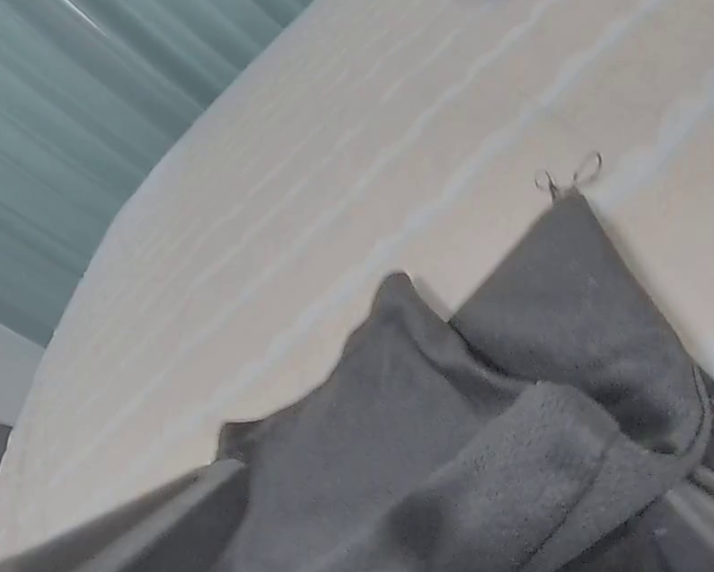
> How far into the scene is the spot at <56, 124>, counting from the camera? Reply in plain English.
The depth is 1.56 meters.
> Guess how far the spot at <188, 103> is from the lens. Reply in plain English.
1.57 meters or so.
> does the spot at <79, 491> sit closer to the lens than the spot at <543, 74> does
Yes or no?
no
